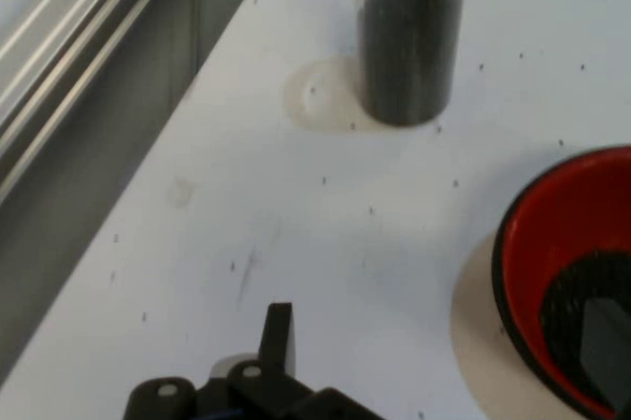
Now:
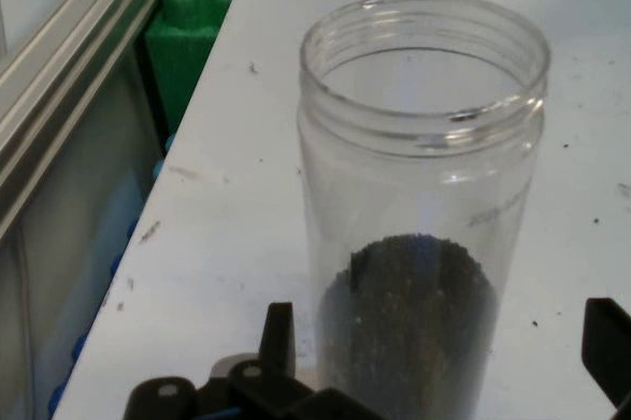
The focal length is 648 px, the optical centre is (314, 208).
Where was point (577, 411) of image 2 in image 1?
[520, 111]
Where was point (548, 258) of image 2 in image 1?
[554, 17]
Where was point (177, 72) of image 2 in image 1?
out of view
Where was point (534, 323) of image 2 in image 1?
[521, 57]
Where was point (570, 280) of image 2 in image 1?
[561, 34]
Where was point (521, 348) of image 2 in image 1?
[504, 70]
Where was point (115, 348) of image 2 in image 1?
[248, 27]
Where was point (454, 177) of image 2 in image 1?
out of view
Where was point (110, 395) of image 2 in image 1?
[241, 52]
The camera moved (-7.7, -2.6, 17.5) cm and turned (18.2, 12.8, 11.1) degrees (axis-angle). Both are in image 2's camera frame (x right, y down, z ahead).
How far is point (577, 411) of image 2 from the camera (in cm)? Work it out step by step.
Match in image 1: (520, 111)
Lens distortion: small
Without the rotation = (520, 111) rotated by (-18.2, -12.8, -11.1) degrees = (366, 295)
Parallax in x = 366 - 577 = -211 px
Pixels from centre = 366 - 314 = 52 px
Depth = (focal length * move right - pixels from centre * move ahead) / parallax = (648 * (-7.7) - 52 * 17.5) / (-211) = (-4989.6 - 910) / (-211) = -5899.6 / (-211) = 28.0 cm
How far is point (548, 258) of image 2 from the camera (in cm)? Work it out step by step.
Match in image 1: (554, 17)
Lens distortion: small
Without the rotation = (554, 17) rotated by (-18.2, -12.8, -11.1) degrees = (374, 207)
Parallax in x = 374 - 548 = -174 px
Pixels from centre = 374 - 314 = 60 px
Depth = (focal length * move right - pixels from centre * move ahead) / parallax = (648 * (-7.7) - 60 * 17.5) / (-174) = (-4989.6 - 1050) / (-174) = -6039.6 / (-174) = 34.7 cm
